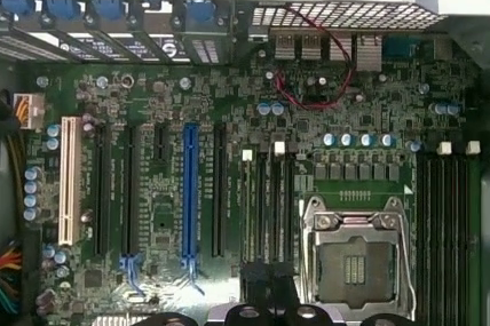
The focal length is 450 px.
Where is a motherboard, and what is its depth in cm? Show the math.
Position in the image: (174, 175)
Endpoints: (26, 210), (472, 183)
Apparent size = √((472 - 26)² + (210 - 183)²) = 447 px
Real size ≈ 31.1 cm
Depth = focal length × real size / apparent size = 450 × 31.1 / 447 = 31.3 cm
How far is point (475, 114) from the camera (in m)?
0.324
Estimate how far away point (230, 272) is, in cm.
31.2
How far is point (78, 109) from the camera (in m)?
0.316
